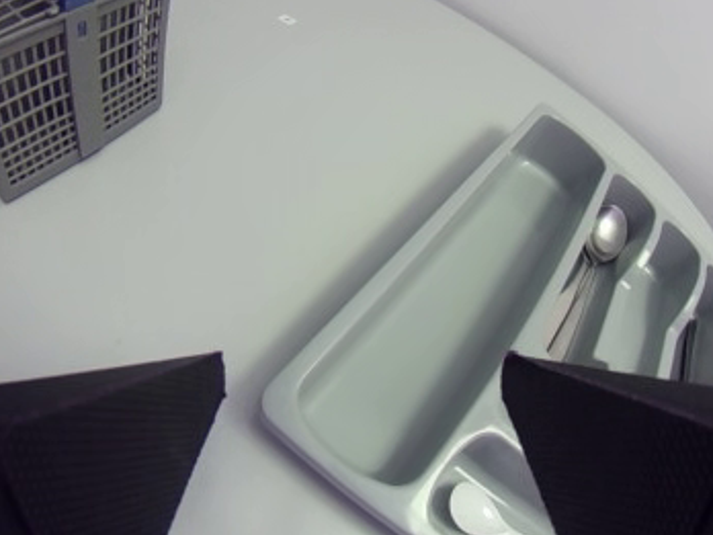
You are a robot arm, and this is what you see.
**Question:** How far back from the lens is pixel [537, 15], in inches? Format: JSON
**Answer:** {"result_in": 21.5}

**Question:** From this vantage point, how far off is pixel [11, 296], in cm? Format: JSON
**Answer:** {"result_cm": 21.5}

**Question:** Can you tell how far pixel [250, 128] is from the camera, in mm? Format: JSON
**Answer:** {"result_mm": 338}

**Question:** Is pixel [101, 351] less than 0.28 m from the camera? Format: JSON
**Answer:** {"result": true}

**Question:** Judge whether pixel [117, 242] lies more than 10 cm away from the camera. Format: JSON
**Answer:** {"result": true}

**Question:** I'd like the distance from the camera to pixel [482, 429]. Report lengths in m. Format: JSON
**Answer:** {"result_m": 0.219}

